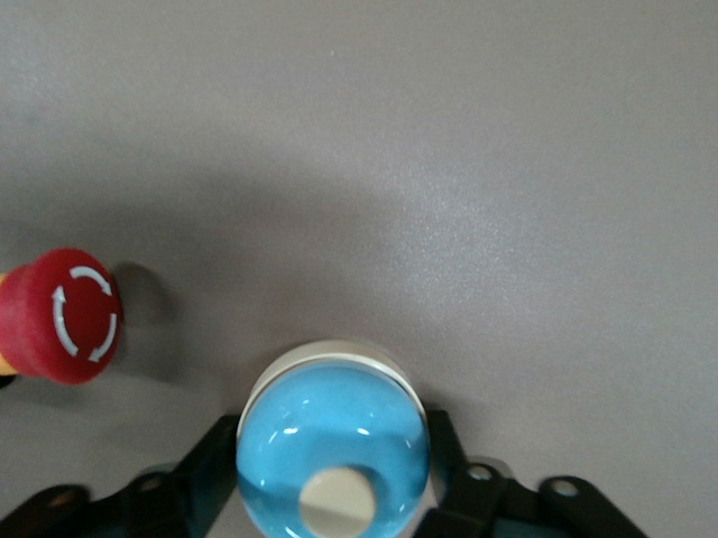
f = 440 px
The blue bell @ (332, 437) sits 0.12 m from the camera.
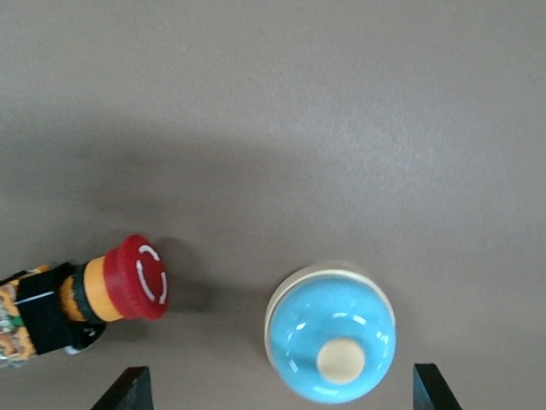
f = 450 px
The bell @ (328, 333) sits 0.19 m from the camera.
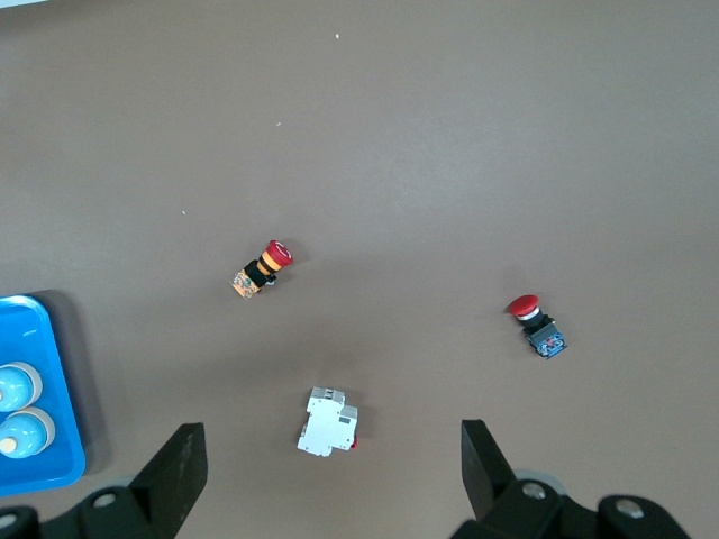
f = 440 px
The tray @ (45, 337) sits 0.55 m from the camera.
